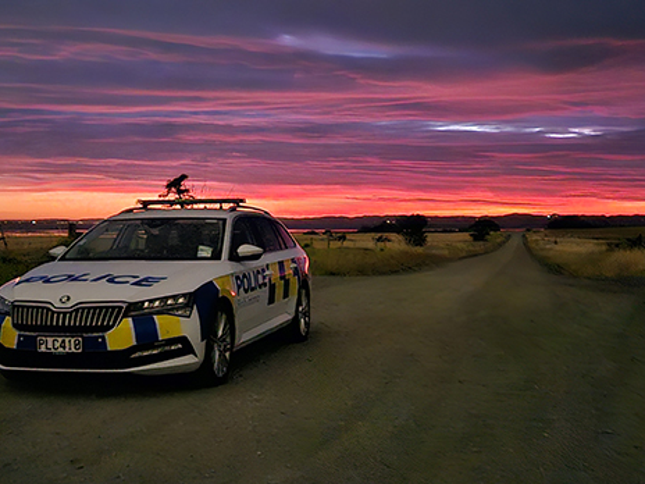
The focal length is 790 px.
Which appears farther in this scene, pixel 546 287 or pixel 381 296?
pixel 546 287

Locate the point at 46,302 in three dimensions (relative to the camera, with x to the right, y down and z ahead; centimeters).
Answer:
(-240, 53, 696)

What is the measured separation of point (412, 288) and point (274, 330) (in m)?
10.0

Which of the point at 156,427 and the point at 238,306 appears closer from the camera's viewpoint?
the point at 156,427

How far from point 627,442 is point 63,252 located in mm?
6001

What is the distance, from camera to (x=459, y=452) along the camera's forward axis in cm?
531

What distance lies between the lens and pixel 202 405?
6720 mm

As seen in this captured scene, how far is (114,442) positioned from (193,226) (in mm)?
3819

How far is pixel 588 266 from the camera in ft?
111

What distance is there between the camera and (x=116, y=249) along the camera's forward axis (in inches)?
347

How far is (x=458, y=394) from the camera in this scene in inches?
283

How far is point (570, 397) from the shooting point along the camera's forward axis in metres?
7.07

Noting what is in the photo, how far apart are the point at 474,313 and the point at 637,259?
72.3ft

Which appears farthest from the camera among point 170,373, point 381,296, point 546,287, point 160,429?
point 546,287

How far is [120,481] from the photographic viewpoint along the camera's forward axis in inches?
185

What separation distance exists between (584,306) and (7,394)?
37.2 feet

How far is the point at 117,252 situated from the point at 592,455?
215 inches

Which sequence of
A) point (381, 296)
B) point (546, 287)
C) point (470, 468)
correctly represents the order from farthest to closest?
point (546, 287)
point (381, 296)
point (470, 468)

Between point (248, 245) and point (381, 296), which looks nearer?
point (248, 245)

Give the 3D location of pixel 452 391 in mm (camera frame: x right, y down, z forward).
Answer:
(1191, 1368, 7298)

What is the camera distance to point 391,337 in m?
10.7

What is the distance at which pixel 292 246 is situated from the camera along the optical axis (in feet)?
35.6

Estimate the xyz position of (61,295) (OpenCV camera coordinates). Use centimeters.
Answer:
(-227, 47, 697)
